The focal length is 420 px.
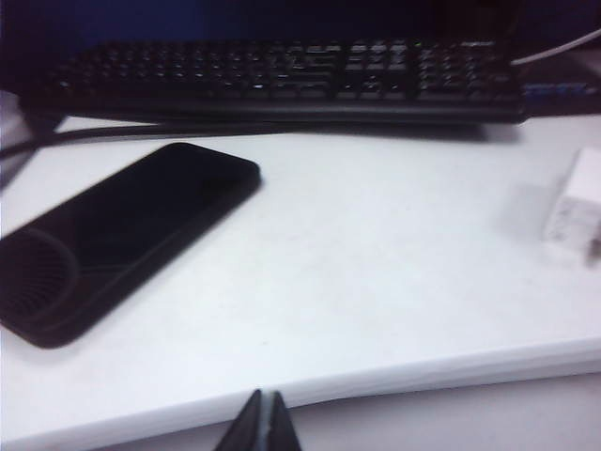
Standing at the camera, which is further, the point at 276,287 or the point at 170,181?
the point at 170,181

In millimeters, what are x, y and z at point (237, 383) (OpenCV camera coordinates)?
(-29, 64, 174)

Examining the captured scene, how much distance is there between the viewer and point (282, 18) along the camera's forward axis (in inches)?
19.73

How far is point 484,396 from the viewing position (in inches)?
7.82

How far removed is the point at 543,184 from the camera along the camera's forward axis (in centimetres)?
29.1

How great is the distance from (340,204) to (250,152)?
0.098m

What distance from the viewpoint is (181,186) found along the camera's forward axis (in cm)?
27.0

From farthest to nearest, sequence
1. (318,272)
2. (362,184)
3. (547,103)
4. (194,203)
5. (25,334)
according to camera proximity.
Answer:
(547,103) > (362,184) > (194,203) > (318,272) > (25,334)

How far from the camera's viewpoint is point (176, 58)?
428 millimetres

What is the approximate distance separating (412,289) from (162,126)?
25.5 centimetres

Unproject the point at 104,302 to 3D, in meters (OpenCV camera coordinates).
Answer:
(-0.095, 0.035, 0.200)

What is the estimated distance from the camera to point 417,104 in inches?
12.99

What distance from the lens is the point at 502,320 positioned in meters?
0.198

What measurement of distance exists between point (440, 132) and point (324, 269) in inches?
7.72

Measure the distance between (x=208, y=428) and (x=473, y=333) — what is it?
121mm

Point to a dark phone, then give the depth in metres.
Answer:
(116, 235), 0.232 metres

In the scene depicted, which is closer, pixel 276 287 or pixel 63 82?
pixel 276 287

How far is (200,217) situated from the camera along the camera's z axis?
247mm
